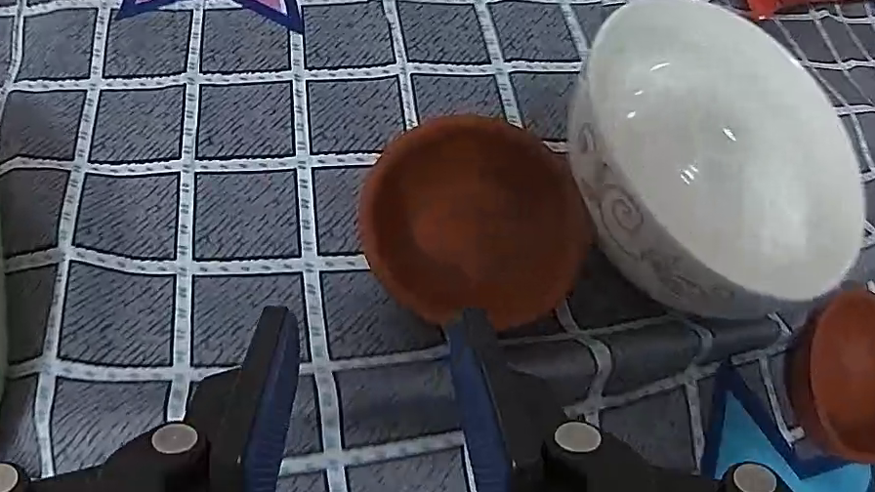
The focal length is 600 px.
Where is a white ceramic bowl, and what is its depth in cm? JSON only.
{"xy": [717, 175], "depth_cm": 21.5}
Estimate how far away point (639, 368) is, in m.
0.179
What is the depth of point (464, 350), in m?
0.101
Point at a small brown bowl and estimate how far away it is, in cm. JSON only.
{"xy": [468, 215], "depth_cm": 20.7}
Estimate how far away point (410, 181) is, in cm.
19.9
